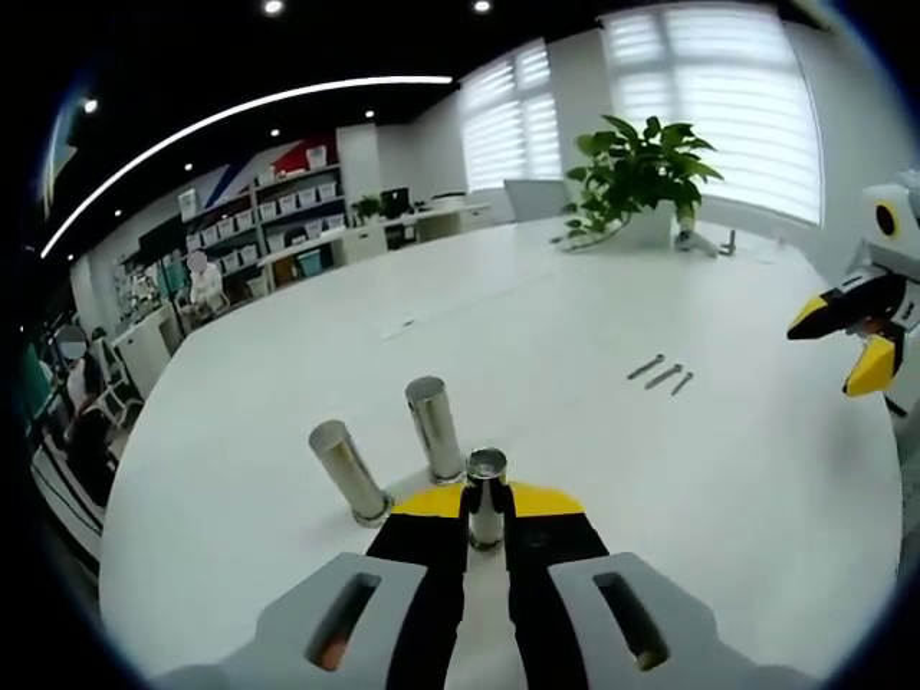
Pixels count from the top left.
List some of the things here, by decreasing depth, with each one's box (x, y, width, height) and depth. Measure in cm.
white storage bin: [318, 183, 18, 18]; 388.9 cm
white storage bin: [296, 187, 22, 21]; 373.6 cm
white storage bin: [279, 194, 19, 20]; 358.0 cm
white storage bin: [306, 145, 22, 25]; 358.0 cm
white storage bin: [240, 244, 19, 20]; 350.8 cm
white storage bin: [259, 201, 18, 20]; 342.4 cm
white storage bin: [221, 252, 19, 23]; 336.6 cm
black computer monitor: [381, 188, 29, 30]; 309.7 cm
white window blind: [460, 42, 102, 149]; 284.5 cm
green potted plant: [561, 115, 162, 134]; 57.9 cm

